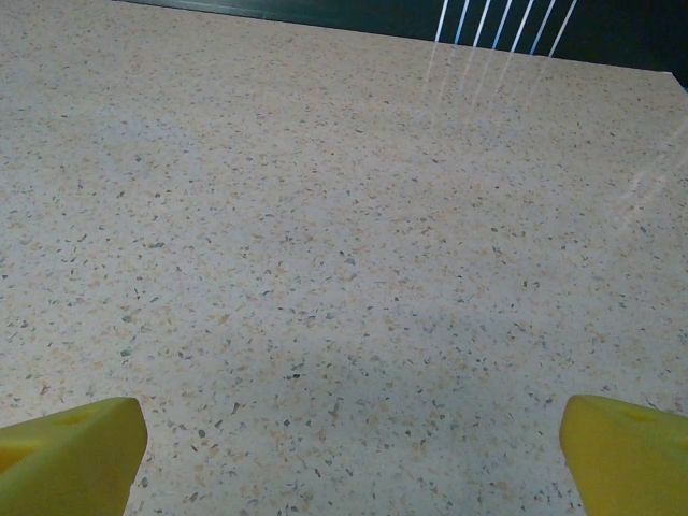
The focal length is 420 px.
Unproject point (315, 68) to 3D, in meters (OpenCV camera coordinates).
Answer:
(-0.025, -0.160, 0.346)

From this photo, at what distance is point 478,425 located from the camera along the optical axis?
17.5 cm

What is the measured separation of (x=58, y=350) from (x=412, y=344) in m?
0.15

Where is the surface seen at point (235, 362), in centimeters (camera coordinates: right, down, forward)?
(-4.8, 4.4, 18.3)

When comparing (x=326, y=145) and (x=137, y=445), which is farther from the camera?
(x=326, y=145)

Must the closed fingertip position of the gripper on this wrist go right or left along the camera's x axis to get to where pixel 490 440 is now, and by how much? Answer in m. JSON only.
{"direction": "right", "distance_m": 0.058}

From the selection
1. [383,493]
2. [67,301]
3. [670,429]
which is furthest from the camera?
[67,301]

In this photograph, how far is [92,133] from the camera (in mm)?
270

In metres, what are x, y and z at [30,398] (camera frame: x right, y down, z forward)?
(-0.125, 0.054, 0.165)

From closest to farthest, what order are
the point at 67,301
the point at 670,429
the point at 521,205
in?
the point at 670,429
the point at 67,301
the point at 521,205

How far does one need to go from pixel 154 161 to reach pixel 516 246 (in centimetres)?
22.3

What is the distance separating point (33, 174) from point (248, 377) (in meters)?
0.18

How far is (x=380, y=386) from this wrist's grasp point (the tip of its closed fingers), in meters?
0.09

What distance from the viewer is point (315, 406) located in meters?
0.17

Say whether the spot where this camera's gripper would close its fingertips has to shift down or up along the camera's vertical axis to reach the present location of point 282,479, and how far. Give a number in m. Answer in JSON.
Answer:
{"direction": "down", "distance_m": 0.046}

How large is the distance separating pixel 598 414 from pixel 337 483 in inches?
4.17

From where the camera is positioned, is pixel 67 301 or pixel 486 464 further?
pixel 67 301

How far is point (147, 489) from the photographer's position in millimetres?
150

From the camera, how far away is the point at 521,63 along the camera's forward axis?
0.39 meters

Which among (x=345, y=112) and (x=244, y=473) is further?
(x=345, y=112)

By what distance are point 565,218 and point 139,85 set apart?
311 mm

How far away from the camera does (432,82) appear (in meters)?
0.35

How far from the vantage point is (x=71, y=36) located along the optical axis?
343 mm

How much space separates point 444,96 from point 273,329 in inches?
9.63

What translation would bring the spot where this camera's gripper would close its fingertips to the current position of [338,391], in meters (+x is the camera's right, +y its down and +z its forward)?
(-0.005, 0.020, 0.086)

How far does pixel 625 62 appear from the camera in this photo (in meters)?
0.40

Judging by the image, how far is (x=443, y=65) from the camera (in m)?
0.37
